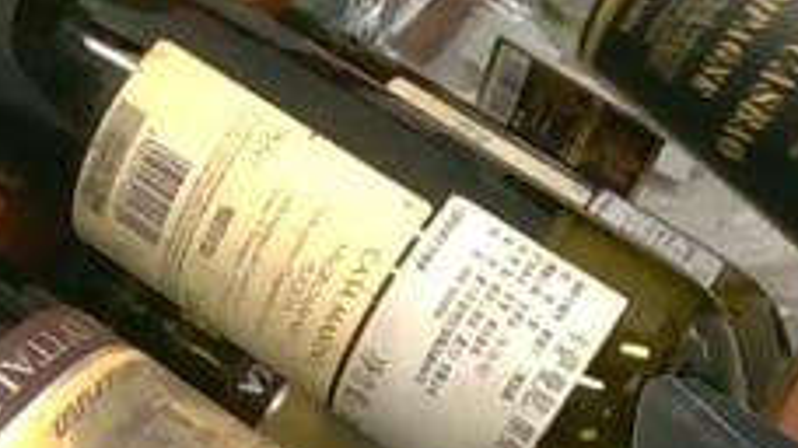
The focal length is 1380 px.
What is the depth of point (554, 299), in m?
0.29
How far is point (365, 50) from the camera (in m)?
0.49
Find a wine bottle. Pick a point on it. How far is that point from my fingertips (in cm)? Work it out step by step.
Where the fingertips would meet: pixel (228, 407), depth ~ 14.9 cm
Wine bottle: pixel (414, 285), depth ~ 30.0 cm
Forward = object depth - fingertip depth = 30.0 - 14.9 = 15.1 cm
Right of the fingertips ~ 3.4 cm
Down from the fingertips ~ -0.7 cm
Total distance = sqrt(forward**2 + right**2 + down**2) = sqrt(15.1**2 + 3.4**2 + (-0.7)**2) = 15.5 cm
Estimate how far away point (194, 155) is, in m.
0.32
